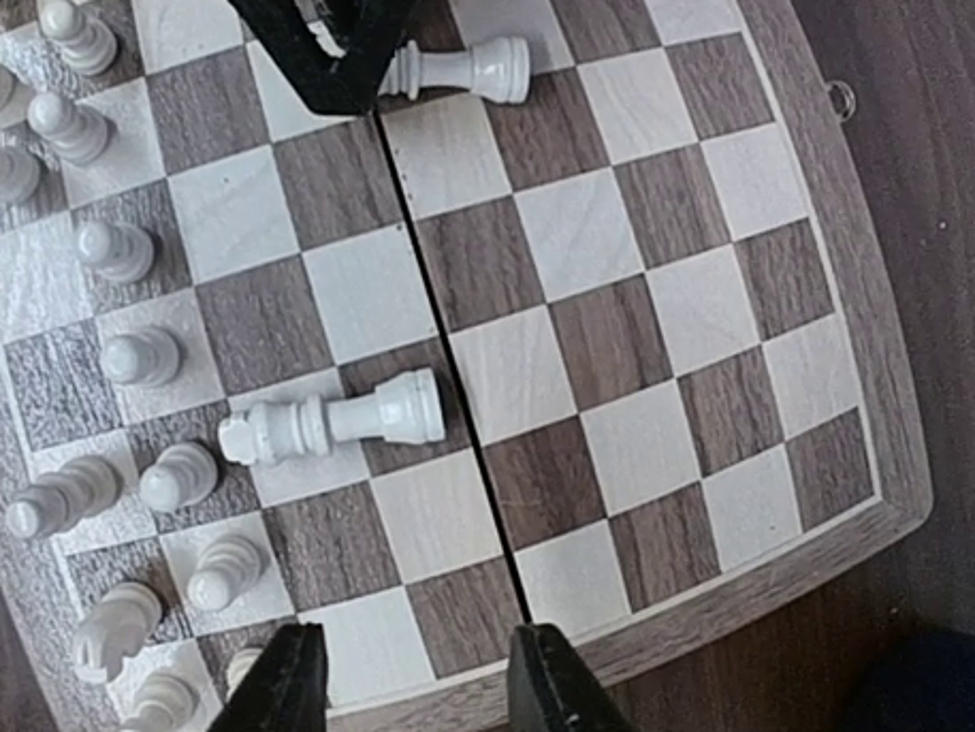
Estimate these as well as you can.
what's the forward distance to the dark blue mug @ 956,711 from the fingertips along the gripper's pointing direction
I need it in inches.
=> 0.9 inches
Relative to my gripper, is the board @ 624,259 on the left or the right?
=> Right
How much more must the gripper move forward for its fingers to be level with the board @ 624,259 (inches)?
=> 4.5 inches
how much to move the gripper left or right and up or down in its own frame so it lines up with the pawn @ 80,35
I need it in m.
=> 0.087 metres to the left and 0.076 metres up
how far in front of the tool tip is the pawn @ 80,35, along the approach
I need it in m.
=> 0.117 metres
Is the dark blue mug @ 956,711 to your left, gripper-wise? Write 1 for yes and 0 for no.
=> 0
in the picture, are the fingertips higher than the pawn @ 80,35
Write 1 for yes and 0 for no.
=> 0
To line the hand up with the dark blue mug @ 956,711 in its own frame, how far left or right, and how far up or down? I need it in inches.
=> 6.9 inches to the right and 4.1 inches down
